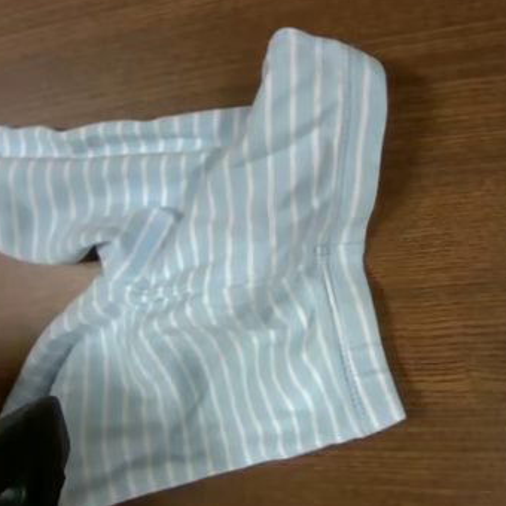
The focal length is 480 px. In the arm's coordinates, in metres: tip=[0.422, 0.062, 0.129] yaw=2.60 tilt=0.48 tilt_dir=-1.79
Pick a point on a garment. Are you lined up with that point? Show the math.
Garment: pixel (210, 363)
Where the gripper would land: (357, 326)
Error right in the image ≈ -0.075 m
Error up in the image ≈ -0.022 m
Image right, in the arm's axes = (cos(yaw), sin(yaw)) = (cos(2.60), sin(2.60)) = (-0.857, 0.516)
Image up, in the arm's axes = (-sin(yaw), cos(yaw)) = (-0.516, -0.857)
Move = error right · image right + error up · image up = -0.075 · (-0.857, 0.516) + (-0.022) · (-0.516, -0.857) = (0.076, -0.020) m
New position = tip + move = (0.422, 0.062) + (0.076, -0.020) = (0.498, 0.042) m
Distance to move = √(0.076² + (-0.020)²) = 0.079 m
Lined up (within 0.02 m)? 0.079 ≥ 0.02, so no
